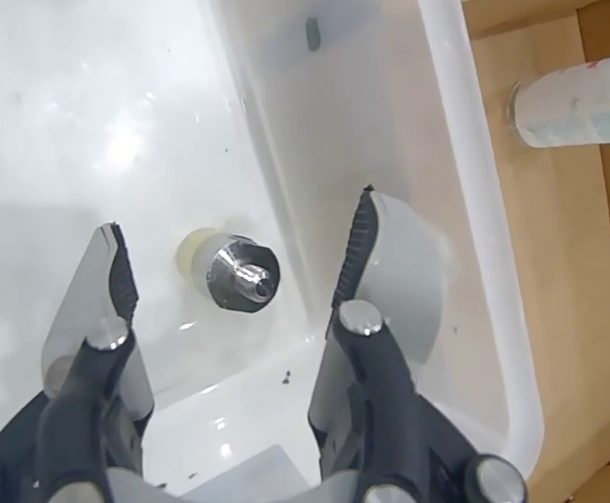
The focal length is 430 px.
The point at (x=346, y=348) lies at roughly 8.7 cm from the camera.
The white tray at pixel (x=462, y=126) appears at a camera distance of 10.2 cm.
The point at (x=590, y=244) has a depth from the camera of 29.1 cm.
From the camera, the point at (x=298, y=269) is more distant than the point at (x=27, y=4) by 6.2 cm.
